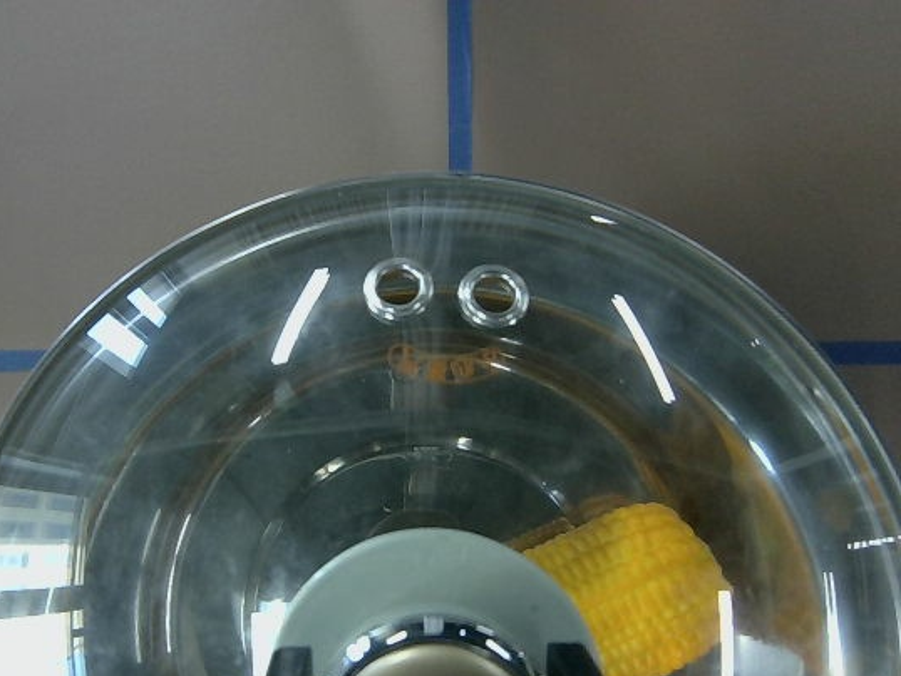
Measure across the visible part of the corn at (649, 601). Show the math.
Physical size ≈ 4.8 cm
Edge pixels: (595, 518), (688, 661)
Apparent size = √((688 − 595)² + (661 − 518)²) = 171 px
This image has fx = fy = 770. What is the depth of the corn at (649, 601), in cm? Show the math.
Depth = focal length × physical size / apparent size = 770 × 4.8 / 171 = 21.6 cm
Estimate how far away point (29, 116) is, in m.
0.352
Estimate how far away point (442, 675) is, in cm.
13.4
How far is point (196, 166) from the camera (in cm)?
34.4
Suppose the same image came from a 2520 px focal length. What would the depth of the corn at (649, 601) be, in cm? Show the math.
Depth = focal length × physical size / apparent size = 2520 × 4.8 / 171 = 70.7 cm
